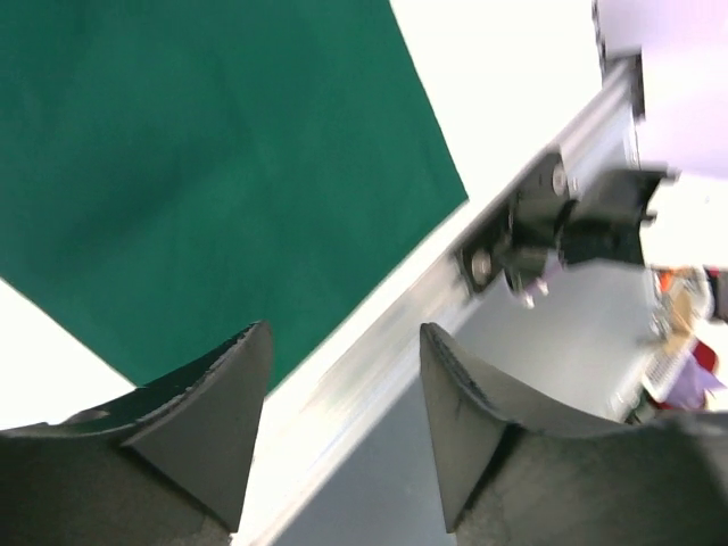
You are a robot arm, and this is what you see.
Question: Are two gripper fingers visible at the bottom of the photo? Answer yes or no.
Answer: Yes

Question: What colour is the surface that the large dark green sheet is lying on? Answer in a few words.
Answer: White

Question: Identify whether the spot at column 375, row 364 is left or right of the gripper in the image.
Answer: right

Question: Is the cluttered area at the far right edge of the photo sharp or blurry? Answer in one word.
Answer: Blurry

